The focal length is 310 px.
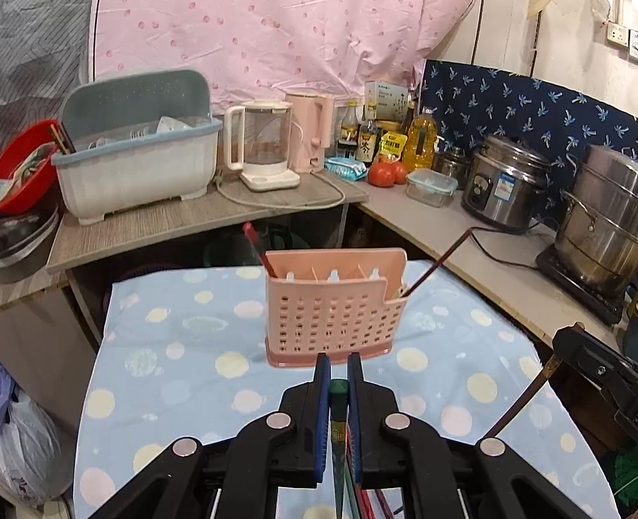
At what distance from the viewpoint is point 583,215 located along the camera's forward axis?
1.625ft

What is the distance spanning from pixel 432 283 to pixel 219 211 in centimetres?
48.0

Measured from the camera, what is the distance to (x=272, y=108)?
0.68m

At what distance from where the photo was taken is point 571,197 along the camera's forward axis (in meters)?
0.52

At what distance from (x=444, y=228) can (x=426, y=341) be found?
1.324 ft

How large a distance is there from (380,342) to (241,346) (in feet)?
0.66

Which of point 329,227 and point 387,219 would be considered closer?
point 387,219

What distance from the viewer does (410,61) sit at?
108.1cm

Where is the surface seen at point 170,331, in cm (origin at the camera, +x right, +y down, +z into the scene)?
(-23.2, 10.6, 42.6)

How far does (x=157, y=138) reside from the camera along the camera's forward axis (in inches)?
21.10

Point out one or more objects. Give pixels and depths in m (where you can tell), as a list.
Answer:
- dish bin (139, 157): 0.539 m
- blue dotted tablecloth (189, 382): 0.357 m
- steel steamer (612, 217)
- rice cooker (502, 182): 0.741 m
- red chopstick (254, 243)
- green chopstick (338, 436): 0.110 m

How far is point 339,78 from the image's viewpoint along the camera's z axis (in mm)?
1000

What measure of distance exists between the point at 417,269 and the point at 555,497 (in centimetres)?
64.1

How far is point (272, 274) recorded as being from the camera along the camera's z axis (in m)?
0.33

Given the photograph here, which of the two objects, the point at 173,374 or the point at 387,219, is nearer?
the point at 173,374

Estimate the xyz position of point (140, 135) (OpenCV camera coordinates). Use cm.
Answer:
(-45.4, -31.8, 63.7)

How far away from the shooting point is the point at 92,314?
589 mm

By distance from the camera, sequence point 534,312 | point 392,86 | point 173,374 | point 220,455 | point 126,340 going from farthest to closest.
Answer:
point 392,86 → point 534,312 → point 126,340 → point 173,374 → point 220,455
